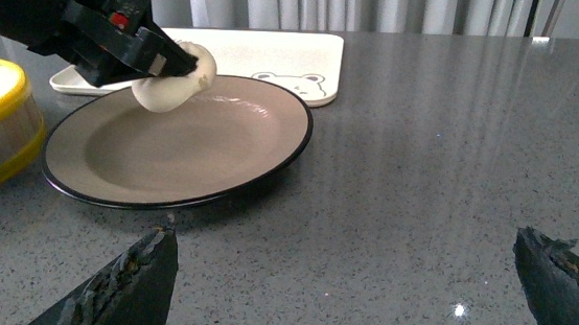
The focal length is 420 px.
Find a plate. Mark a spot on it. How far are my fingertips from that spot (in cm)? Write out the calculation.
Where the fingertips would meet: at (336, 238), depth: about 10.0 cm
Plate: at (118, 155), depth: about 36.5 cm
Ahead = object depth - fingertip depth = 36.5 - 10.0 = 26.5 cm
Right of the fingertips: about -17.1 cm
Down from the fingertips: about -1.4 cm
Total distance = sqrt(ahead^2 + right^2 + down^2) = sqrt(26.5^2 + (-17.1)^2 + (-1.4)^2) = 31.6 cm
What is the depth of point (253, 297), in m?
0.263
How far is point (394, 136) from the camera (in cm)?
44.5
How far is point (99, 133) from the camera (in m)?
0.374
